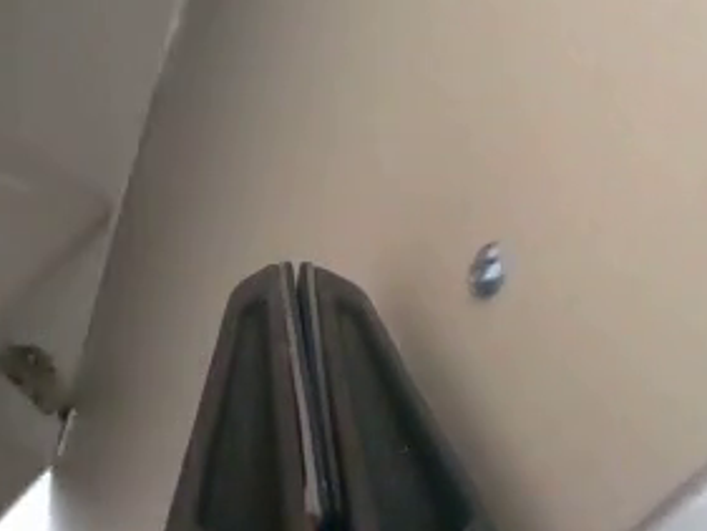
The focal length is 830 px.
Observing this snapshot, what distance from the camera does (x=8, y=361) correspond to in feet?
1.91

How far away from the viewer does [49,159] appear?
508 mm

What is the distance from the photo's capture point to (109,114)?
0.49 meters

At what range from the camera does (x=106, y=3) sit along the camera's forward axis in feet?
1.48

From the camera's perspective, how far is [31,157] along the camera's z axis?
0.51m

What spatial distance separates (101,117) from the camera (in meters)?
0.49

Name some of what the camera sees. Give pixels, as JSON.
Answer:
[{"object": "small screw", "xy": [486, 270]}]
